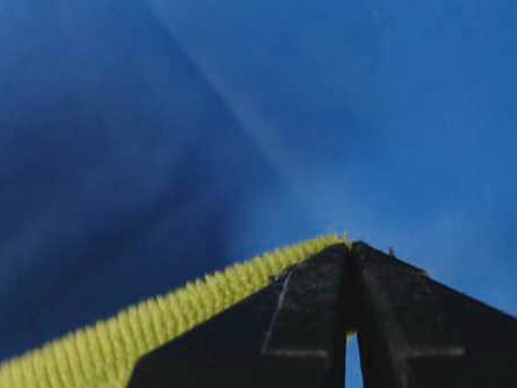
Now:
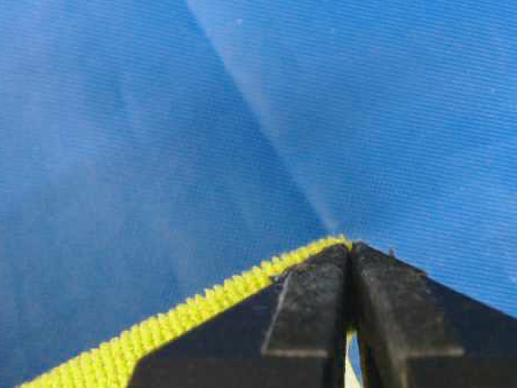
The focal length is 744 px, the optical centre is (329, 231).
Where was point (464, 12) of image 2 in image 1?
out of view
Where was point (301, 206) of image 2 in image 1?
[199, 80]
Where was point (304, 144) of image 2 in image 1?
[198, 34]
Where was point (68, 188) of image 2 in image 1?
[17, 80]
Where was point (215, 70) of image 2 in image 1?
out of view
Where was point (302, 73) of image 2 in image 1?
out of view
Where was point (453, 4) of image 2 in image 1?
out of view
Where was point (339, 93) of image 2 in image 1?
out of view
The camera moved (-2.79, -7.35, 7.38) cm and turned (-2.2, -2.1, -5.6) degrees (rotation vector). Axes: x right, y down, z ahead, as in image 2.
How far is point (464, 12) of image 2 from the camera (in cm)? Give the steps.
Same point in image 1: out of view, so can't triangulate
Depth ~ 25.7 cm
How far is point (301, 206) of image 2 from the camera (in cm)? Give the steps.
Same point in image 1: (199, 80)
Lens distortion: small
Without the rotation = (199, 80) rotated by (2.2, 2.1, 5.6) degrees = (243, 40)
Shift in y = 40 - 206 = -166 px
Pixels from centre = 40 - 231 = -191 px
Depth = (focal length * move down - pixels from centre * move ahead) / shift = (744 * (-7.35) - (-191) * 7.38) / (-166) = (-5468.4 - (-1409.58)) / (-166) = -4058.82 / (-166) = 24.5 cm
